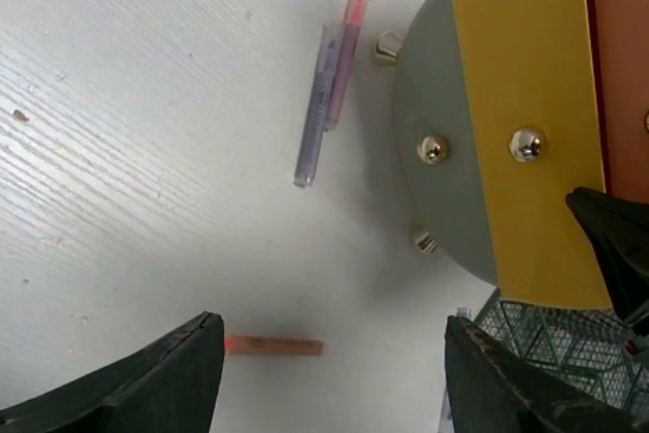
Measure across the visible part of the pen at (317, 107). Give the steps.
True size ≈ 12.4 cm
Opposite edges: (302, 188), (334, 23)
Apparent size = √((334 - 302)² + (188 - 23)²) = 168 px
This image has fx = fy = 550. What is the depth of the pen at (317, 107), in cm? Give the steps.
Distance = focal length × true size / apparent size = 550 × 12.4 / 168 = 40.6 cm
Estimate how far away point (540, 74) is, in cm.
31.5
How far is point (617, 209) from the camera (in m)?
0.280
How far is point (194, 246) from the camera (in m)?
0.325
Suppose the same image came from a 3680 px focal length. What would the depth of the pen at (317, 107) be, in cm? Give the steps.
Distance = focal length × true size / apparent size = 3680 × 12.4 / 168 = 271.6 cm
